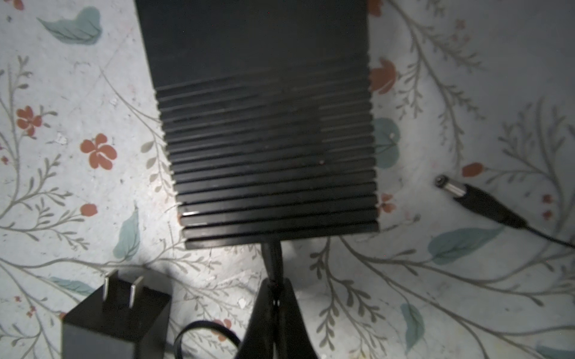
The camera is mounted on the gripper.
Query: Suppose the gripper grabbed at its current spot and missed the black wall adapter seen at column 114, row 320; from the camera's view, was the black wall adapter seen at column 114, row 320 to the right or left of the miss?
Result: left
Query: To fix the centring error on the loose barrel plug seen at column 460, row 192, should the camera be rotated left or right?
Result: right
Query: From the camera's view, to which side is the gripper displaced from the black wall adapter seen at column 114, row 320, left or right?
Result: right
